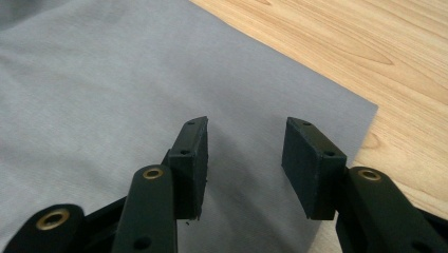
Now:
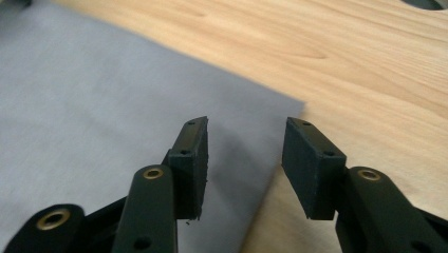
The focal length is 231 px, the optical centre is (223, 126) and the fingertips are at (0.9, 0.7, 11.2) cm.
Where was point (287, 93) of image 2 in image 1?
[355, 93]
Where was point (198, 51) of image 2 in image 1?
[264, 37]
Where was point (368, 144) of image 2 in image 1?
[435, 154]
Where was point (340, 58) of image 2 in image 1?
[409, 67]
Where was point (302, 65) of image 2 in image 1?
[370, 69]
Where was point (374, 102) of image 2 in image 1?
[442, 115]
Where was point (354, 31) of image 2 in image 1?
[422, 42]
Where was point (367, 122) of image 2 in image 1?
[434, 133]
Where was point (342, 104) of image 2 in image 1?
[410, 112]
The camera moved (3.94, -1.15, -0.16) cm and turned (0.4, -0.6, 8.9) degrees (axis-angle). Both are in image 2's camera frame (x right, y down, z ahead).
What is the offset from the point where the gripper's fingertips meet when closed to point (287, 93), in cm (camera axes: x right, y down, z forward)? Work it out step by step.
Same point in image 1: (355, 93)
Lens distortion: small
Without the rotation = (355, 93) rotated by (-0.4, 0.6, -8.9) degrees = (351, 74)
Shift in x = 351 - 287 = 64 px
Pixels from centre = 351 - 223 = 128 px
Depth = (focal length × move right - pixels from centre × move ahead) / shift = (231 × 3.94 - 128 × (-0.16)) / 64 = (910.14 - (-20.48)) / 64 = 930.62 / 64 = 14.5 cm
Right of the camera = (x - centre x) × depth / focal length = (287 - 223) × 14.5 / 231 = 4.0 cm
Down from the camera = (y - centre y) × depth / focal length = (93 - 126) × 14.5 / 231 = -2.1 cm
From the fingertips = (right, down, depth) - fingertips = (4.0, -2.1, 14.5) - (0.9, 0.7, 11.2) = (3.1, -2.8, 3.3) cm
Between the fingers? no
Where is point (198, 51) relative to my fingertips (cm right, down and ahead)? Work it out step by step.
Same point in image 1: (264, 37)
Lens distortion: small
Without the rotation = (264, 37) rotated by (-0.4, 0.6, -8.9) degrees = (252, 33)
Shift in x = 252 - 198 = 54 px
Pixels from centre = 252 - 223 = 29 px
Depth = (focal length × move right - pixels from centre × move ahead) / shift = (231 × 3.94 - 29 × (-0.16)) / 54 = (910.14 - (-4.64)) / 54 = 914.78 / 54 = 16.9 cm
Right of the camera = (x - centre x) × depth / focal length = (198 - 223) × 16.9 / 231 = -1.8 cm
Down from the camera = (y - centre y) × depth / focal length = (51 - 126) × 16.9 / 231 = -5.5 cm
From the fingertips = (right, down, depth) - fingertips = (-1.8, -5.5, 16.9) - (0.9, 0.7, 11.2) = (-2.7, -6.2, 5.7) cm
Between the fingers? no
